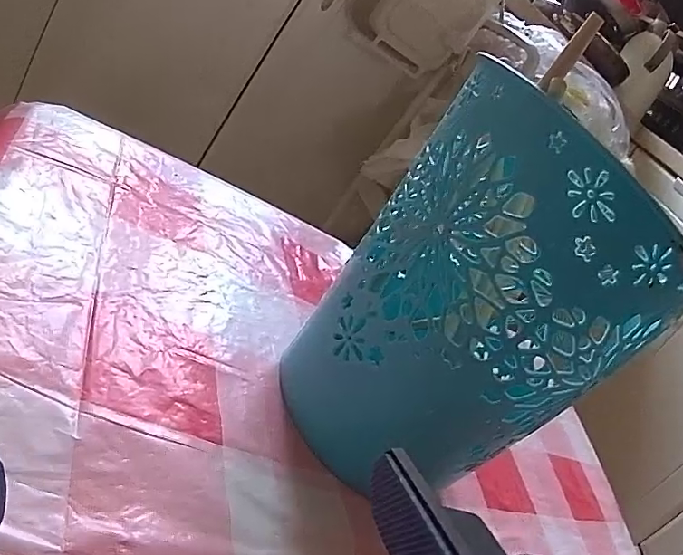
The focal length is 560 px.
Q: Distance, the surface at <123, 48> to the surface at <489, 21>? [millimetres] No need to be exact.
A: roughly 623 mm
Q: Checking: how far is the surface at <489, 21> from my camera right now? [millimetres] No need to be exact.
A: roughly 803 mm
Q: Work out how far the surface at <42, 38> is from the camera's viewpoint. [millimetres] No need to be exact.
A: roughly 830 mm
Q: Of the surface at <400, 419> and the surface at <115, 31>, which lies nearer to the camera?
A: the surface at <400, 419>
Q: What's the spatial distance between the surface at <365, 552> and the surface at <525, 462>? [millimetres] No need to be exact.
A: roughly 191 mm
